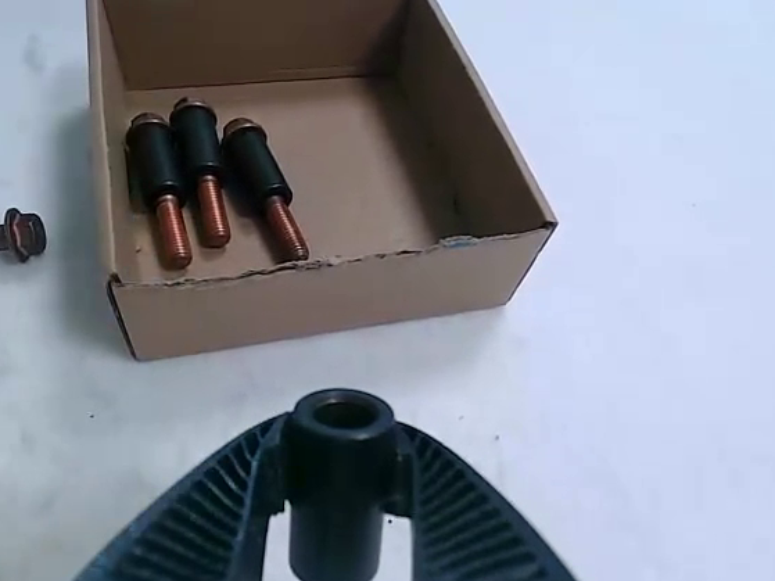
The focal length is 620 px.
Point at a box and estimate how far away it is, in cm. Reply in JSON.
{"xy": [325, 297], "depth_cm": 21.6}
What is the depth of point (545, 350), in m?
0.252
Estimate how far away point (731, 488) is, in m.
0.229
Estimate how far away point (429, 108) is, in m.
0.297
